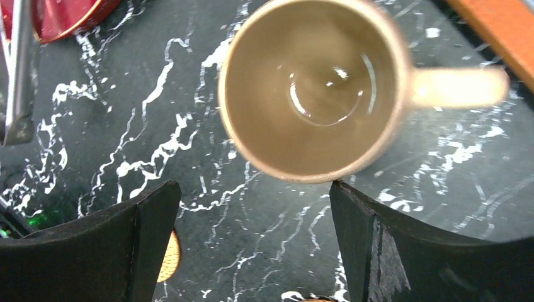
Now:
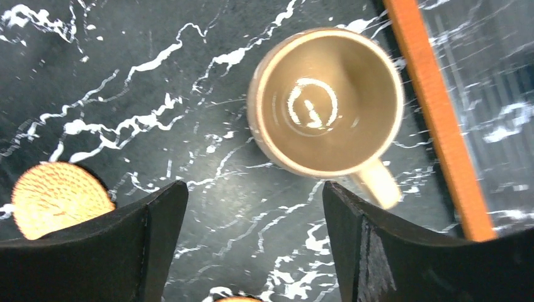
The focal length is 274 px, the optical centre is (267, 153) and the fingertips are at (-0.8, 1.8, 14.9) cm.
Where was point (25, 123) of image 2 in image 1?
[93, 177]
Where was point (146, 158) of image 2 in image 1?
[181, 180]
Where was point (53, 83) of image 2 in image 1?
[98, 138]
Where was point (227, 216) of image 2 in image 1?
[271, 218]
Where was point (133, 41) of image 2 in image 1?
[136, 78]
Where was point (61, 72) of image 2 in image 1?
[99, 127]
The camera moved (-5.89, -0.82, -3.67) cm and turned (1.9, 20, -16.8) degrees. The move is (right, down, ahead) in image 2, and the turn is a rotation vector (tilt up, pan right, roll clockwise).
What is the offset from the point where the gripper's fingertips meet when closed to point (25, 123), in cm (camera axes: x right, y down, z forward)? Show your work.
Match in image 1: (93, 177)
Lens distortion: small
Corrected for the turn = (93, 177) rotated by (-1.9, -20, 16.8) degrees = (-89, 108)
Parallax in x = -89 - 25 = -114 px
Pixels from centre = -89 - 267 = -356 px
Depth = (focal length * move right - pixels from centre * move ahead) / parallax = (274 * (-5.89) - (-356) * (-3.67)) / (-114) = (-1613.86 - 1306.52) / (-114) = -2920.38 / (-114) = 25.6 cm
Right of the camera ≈ -23.0 cm
Down from the camera ≈ -2.9 cm
From the fingertips = (right, down, depth) - fingertips = (-23.0, -2.9, 25.6) - (-0.8, 1.8, 14.9) = (-22.2, -4.7, 10.7) cm
Would closing now pinch that exact spot? no
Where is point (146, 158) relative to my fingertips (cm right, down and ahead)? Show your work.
Match in image 1: (181, 180)
Lens distortion: small
Corrected for the turn = (181, 180) rotated by (-1.9, -20, 16.8) degrees = (51, 148)
Parallax in x = 51 - 146 = -95 px
Pixels from centre = 51 - 267 = -216 px
Depth = (focal length * move right - pixels from centre * move ahead) / parallax = (274 * (-5.89) - (-216) * (-3.67)) / (-95) = (-1613.86 - 792.72) / (-95) = -2406.58 / (-95) = 25.3 cm
Right of the camera = (x - centre x) * depth / focal length = (146 - 267) * 25.3 / 274 = -11.2 cm
Down from the camera = (y - centre y) * depth / focal length = (158 - 153) * 25.3 / 274 = 0.5 cm
From the fingertips = (right, down, depth) - fingertips = (-11.2, 0.5, 25.3) - (-0.8, 1.8, 14.9) = (-10.4, -1.3, 10.4) cm
Would closing now pinch that exact spot? no
